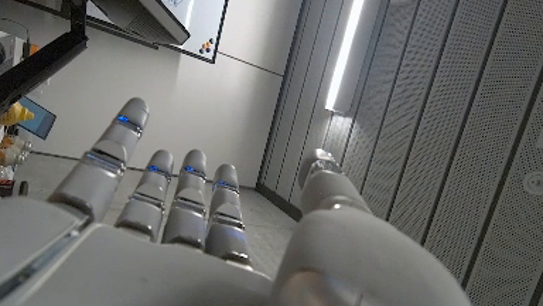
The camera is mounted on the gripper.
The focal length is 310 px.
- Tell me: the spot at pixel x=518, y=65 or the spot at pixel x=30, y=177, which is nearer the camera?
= spot at pixel x=518, y=65
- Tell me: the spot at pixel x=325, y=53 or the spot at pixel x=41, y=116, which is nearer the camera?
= spot at pixel x=41, y=116
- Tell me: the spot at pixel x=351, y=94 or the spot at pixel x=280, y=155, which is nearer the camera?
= spot at pixel x=351, y=94
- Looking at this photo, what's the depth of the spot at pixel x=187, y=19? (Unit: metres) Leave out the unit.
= 1.91
